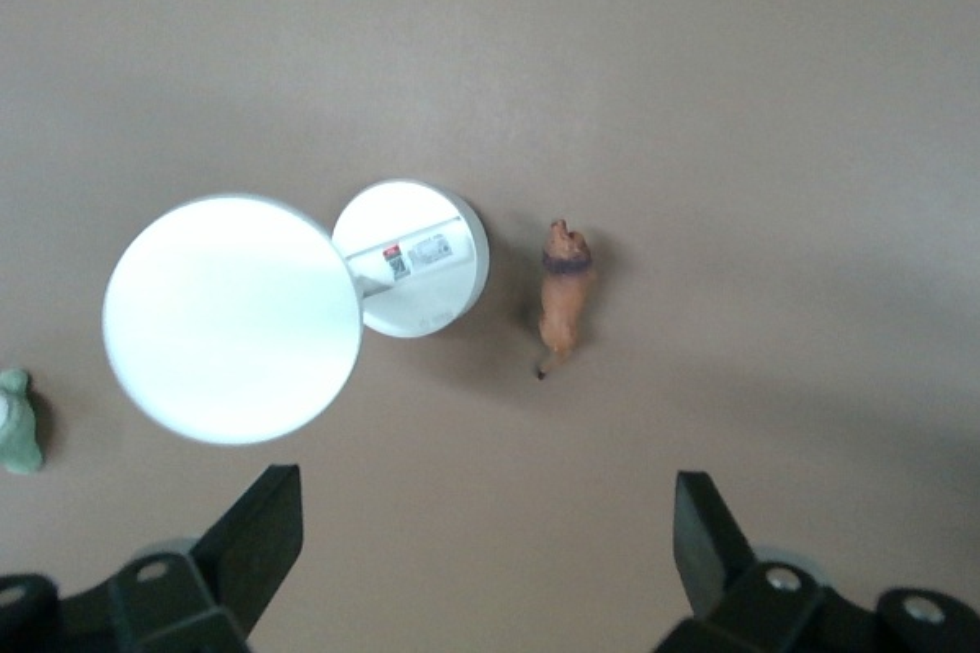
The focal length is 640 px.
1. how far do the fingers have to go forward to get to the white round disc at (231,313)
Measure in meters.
about 0.129 meters
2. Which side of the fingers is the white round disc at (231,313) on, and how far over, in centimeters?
12.7 centimeters to the left
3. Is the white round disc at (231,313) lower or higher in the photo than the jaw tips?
higher
